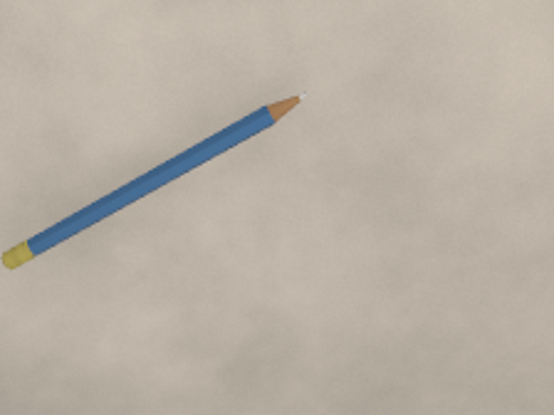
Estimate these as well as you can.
Is the pencil @ (149, 181) less than 5 inches out from the lens? True or false?
=> false
Is the surface at (335, 312) less than 5 inches out from the lens? True or false?
=> false
Is the surface at (238, 82) less than 20 inches out from the lens? True or false?
=> true
Is the surface at (419, 218) less than 19 inches out from the lens? True or false?
=> true
Is the surface at (498, 285) less than 6 inches out from the lens? True or false?
=> false
Is the surface at (322, 181) less than 20 inches out from the lens? True or false?
=> true
Would you say the surface at (389, 55) or the surface at (424, 295) is farther from the camera? Reply in plain English.
=> The surface at (424, 295), I'd say.
Not the pixel distance, the real one: how far is the pencil @ (149, 181) from the surface at (419, 218)? Reply in plain English.
=> Roughly 3.8 inches.
